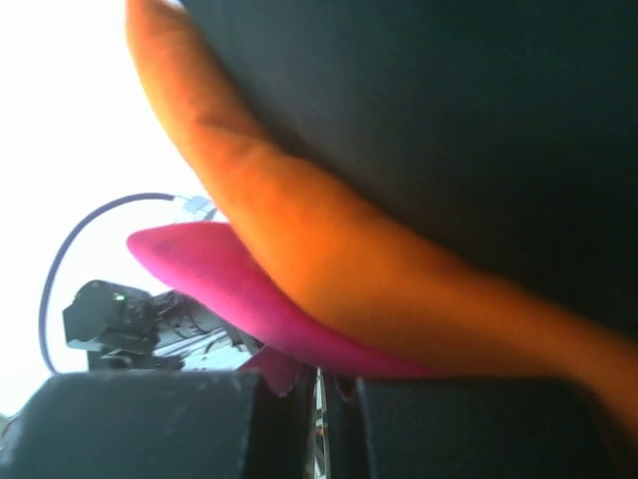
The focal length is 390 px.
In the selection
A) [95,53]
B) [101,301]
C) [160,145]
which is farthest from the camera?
[160,145]

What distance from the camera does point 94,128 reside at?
2.208 ft

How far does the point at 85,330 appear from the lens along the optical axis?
0.346 meters

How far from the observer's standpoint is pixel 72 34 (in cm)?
58.0

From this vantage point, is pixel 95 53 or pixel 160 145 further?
pixel 160 145

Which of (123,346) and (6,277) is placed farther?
(6,277)

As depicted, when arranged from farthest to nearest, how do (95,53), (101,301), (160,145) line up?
(160,145)
(95,53)
(101,301)

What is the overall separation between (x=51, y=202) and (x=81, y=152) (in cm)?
12.1

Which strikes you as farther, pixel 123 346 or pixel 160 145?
pixel 160 145

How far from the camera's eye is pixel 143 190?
0.779 m

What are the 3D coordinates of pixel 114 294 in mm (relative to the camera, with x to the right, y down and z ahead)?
(-179, 43, 335)

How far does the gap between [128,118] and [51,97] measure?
0.113 meters

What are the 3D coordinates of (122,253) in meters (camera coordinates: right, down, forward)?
(-0.408, 0.018, 0.796)

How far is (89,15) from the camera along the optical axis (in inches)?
22.56

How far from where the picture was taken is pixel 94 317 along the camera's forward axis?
34.1 centimetres

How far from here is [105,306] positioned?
33.6 cm

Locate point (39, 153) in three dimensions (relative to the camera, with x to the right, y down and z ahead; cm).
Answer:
(-48.6, -15.9, 66.6)

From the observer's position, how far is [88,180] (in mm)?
726

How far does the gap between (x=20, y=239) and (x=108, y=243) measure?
0.156 m

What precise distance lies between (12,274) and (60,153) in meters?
0.297

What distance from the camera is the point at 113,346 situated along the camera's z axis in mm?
378

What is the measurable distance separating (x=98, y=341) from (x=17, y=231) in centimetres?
54.1

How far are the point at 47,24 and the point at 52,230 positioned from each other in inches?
14.71
